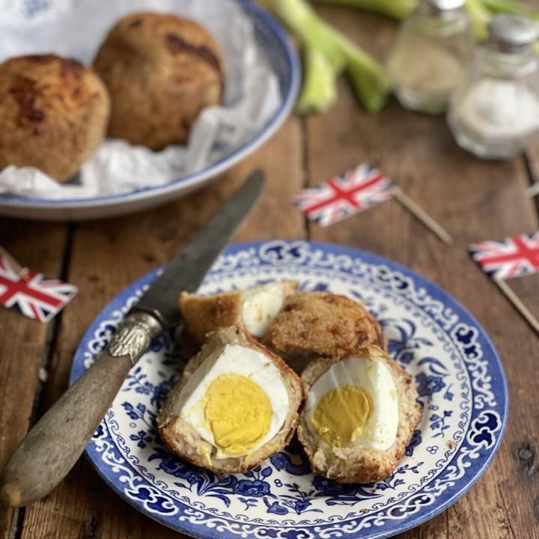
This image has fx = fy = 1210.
How far into the scene is the miniature flag on stick near (358,198), counting from the camera?
[1] 0.654 m
[2] 1.377 m
1
Tell me: the scotch egg half near (231,404) or the toothpick near (421,215), which is nearer the camera?
[1] the scotch egg half
[2] the toothpick
1
Taking depth into account, what's the distance between the point at (323,90) and the metal knife blade near (198,255)?
[1] 0.297 m
[2] 0.205 m
[3] 0.430 m
2
Tell me if the point at (164,67) is beyond 1 m from the camera.
[1] No
[2] Yes
1
From the camera, how far is the egg white near (236,366)?
[1] 1.789 m
[2] 0.472 m
[3] 0.735 m
[4] 1.147 m
2
Between the metal knife blade near (198,255) and the point at (407,214), how much farther out is the latter?
[1] 0.084 m
[2] 0.039 m
[3] 0.018 m
[4] 0.182 m
1
Estimate depth: the point at (192,123).
[1] 0.652 m
[2] 1.105 m
1
Looking at this photo, what's the depth of the point at (323,90)?
[1] 0.726 m
[2] 0.439 m
1
